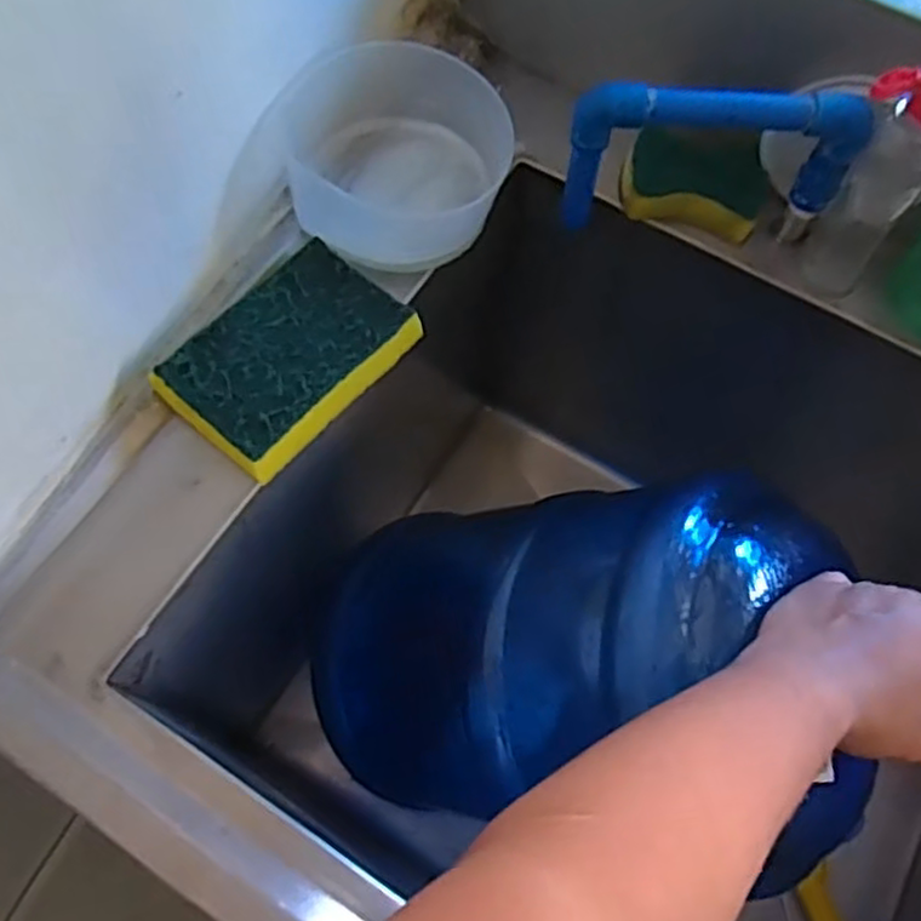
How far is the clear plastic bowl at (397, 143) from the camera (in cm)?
55.8
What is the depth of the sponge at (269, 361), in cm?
50.3
